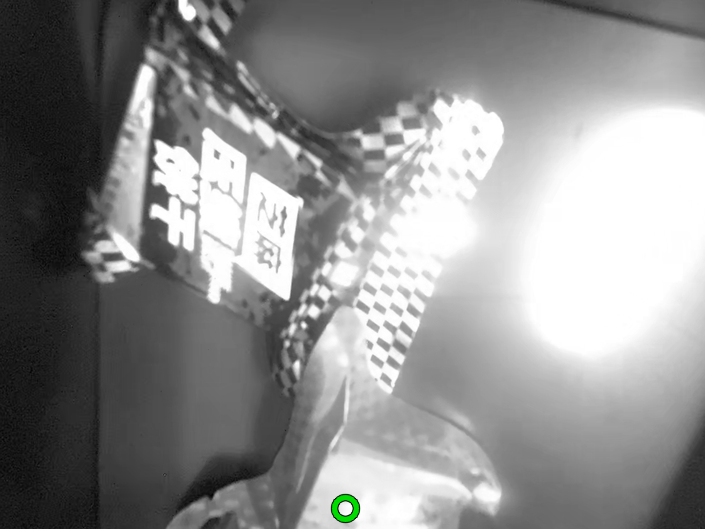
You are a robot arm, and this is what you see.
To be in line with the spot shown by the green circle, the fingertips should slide 0.2 centimetres left.
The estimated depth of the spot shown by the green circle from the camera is 9.0 centimetres.
